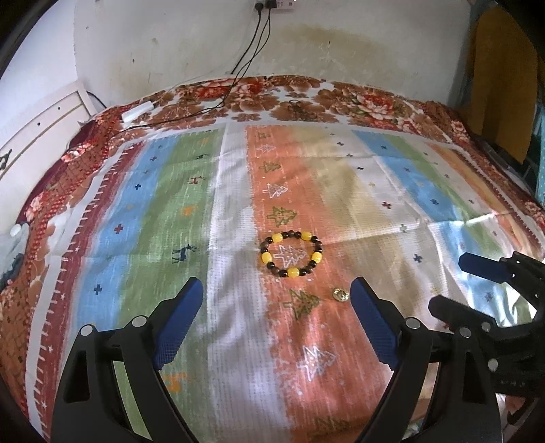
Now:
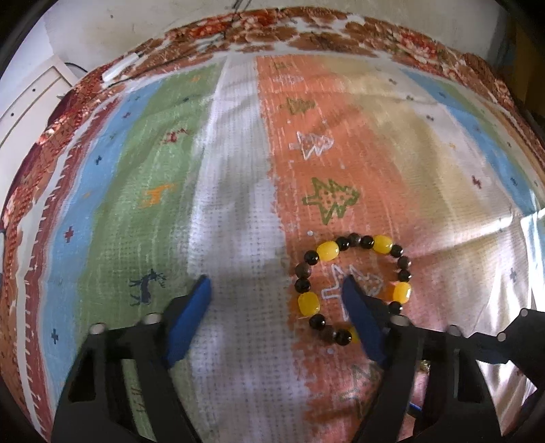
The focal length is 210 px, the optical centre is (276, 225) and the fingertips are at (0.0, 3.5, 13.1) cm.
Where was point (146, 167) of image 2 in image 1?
[180, 195]
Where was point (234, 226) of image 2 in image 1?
[232, 227]
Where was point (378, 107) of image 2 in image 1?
[322, 165]
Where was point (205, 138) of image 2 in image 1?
[215, 183]
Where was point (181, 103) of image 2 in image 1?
[197, 158]
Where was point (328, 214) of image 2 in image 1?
[279, 223]
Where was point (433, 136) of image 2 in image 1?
[356, 180]
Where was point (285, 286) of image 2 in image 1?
[256, 252]
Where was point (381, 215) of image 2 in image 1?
[307, 223]
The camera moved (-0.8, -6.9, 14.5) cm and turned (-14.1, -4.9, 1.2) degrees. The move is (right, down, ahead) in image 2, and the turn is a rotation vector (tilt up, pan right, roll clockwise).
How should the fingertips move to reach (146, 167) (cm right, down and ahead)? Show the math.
Same point in image 1: (180, 195)
Lens distortion: too large to triangulate
Depth by eye: about 17.7 cm
Right of the camera: about -13.1 cm
Down from the camera: about -5.9 cm
Offset = (right, down, depth) - fingertips = (-13.1, -5.9, 17.7) - (0.0, 3.5, 13.1) = (-13.1, -9.4, 4.6) cm
Is that point where the fingertips would close? no
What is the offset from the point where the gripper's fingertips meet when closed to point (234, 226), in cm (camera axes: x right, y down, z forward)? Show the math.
Same point in image 1: (232, 227)
Lens distortion: small
Without the rotation = (232, 227) rotated by (14.1, 4.9, -1.2) degrees = (249, 175)
Parallax in y = 175 - 226 = -51 px
Pixels from centre = 175 - 225 = -50 px
Depth = (focal length * move down - pixels from centre * move ahead) / parallax = (210 * (-6.9) - (-50) * 14.5) / (-51) = (-1449 - (-725)) / (-51) = -724 / (-51) = 14.2 cm
Right of the camera = (x - centre x) * depth / focal length = (234 - 276) * 14.2 / 210 = -2.8 cm
Down from the camera = (y - centre y) * depth / focal length = (226 - 225) * 14.2 / 210 = 0.1 cm
Offset = (right, down, depth) - fingertips = (-2.8, 0.1, 14.2) - (0.0, 3.5, 13.1) = (-2.8, -3.4, 1.1) cm
Is that point where the fingertips would close? no
